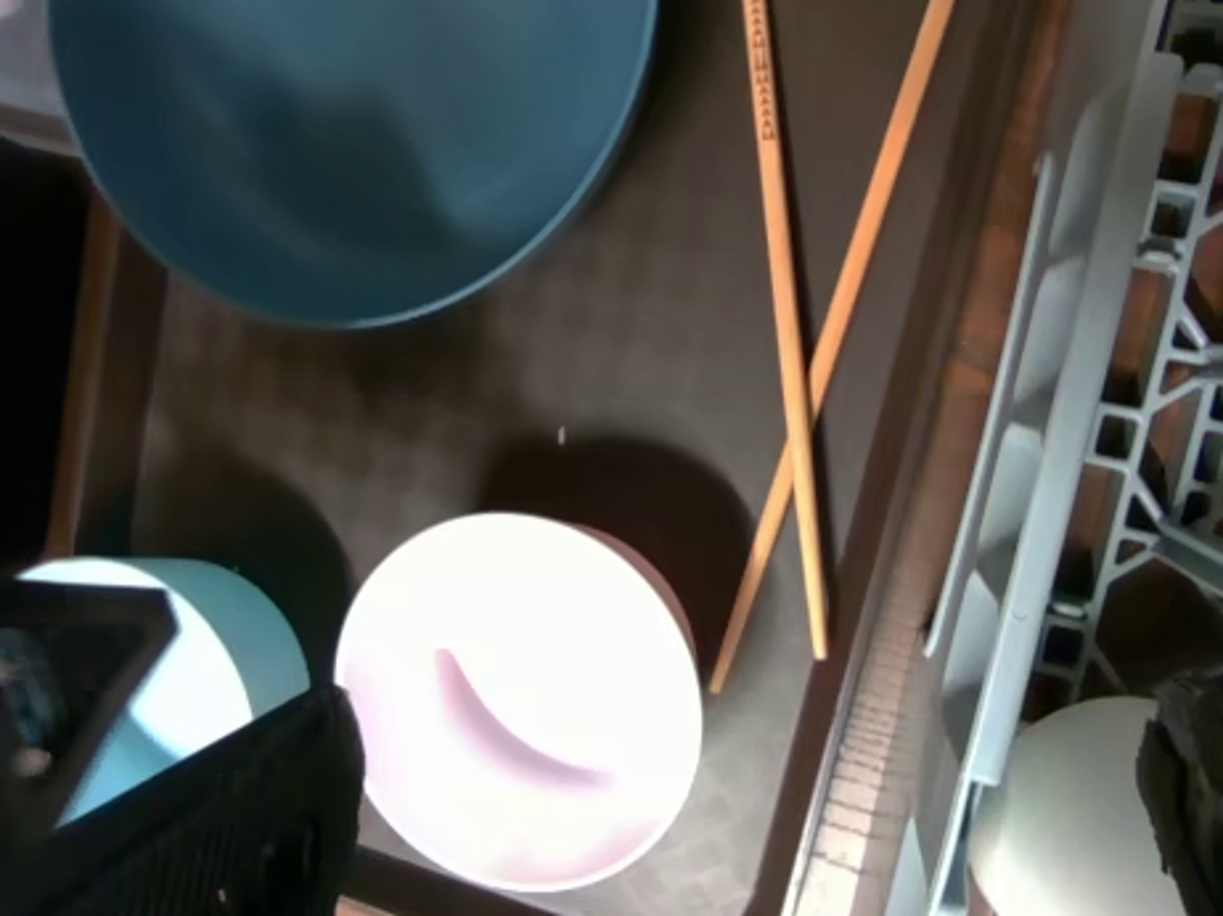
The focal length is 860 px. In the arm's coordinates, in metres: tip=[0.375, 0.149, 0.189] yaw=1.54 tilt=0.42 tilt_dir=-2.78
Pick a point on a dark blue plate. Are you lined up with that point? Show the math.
Dark blue plate: at (350, 128)
Where the gripper would land: (838, 523)
Gap right in the image ~ -0.175 m
Gap up in the image ~ 0.138 m
Image right, in the arm's axes = (cos(yaw), sin(yaw)) = (cos(1.54), sin(1.54)) = (0.031, 1.000)
Image up, in the arm's axes = (-sin(yaw), cos(yaw)) = (-1.000, 0.031)
Move = gap right * image right + gap up * image up = -0.175 * (0.031, 1.000) + 0.138 * (-1.000, 0.031) = (-0.143, -0.171) m
Goal = tip + move = (0.375, 0.149) + (-0.143, -0.171) = (0.232, -0.022) m
Distance to move = sqrt((-0.143)**2 + (-0.171)**2) = 0.223 m
Lined up (within 0.02 m)? 0.223 >= 0.02, so no
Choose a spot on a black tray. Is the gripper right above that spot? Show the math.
Black tray: at (273, 446)
Where the gripper would land: (838, 523)
Gap right in the image ~ -0.212 m
Gap up in the image ~ 0.022 m
Image right, in the arm's axes = (cos(yaw), sin(yaw)) = (cos(1.54), sin(1.54)) = (0.031, 1.000)
Image up, in the arm's axes = (-sin(yaw), cos(yaw)) = (-1.000, 0.031)
Move = gap right * image right + gap up * image up = -0.212 * (0.031, 1.000) + 0.022 * (-1.000, 0.031) = (-0.029, -0.211) m
Goal = tip + move = (0.375, 0.149) + (-0.029, -0.211) = (0.346, -0.062) m
Distance to move = sqrt((-0.029)**2 + (-0.211)**2) = 0.213 m
Lined up (within 0.02 m)? 0.213 >= 0.02, so no
